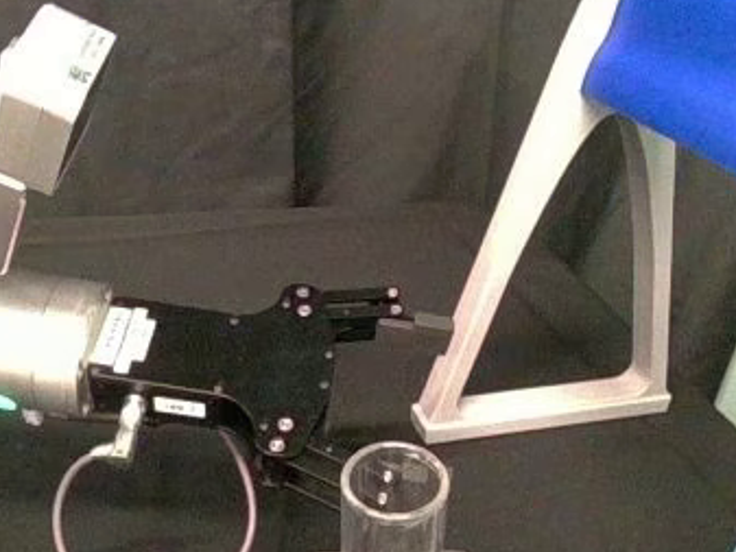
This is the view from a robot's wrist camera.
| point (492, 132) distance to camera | 82 cm |
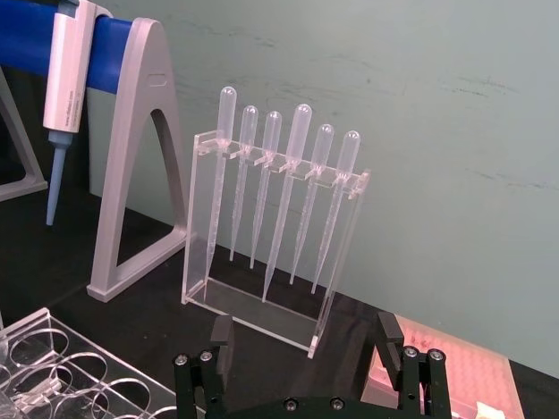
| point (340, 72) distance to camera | 65 cm |
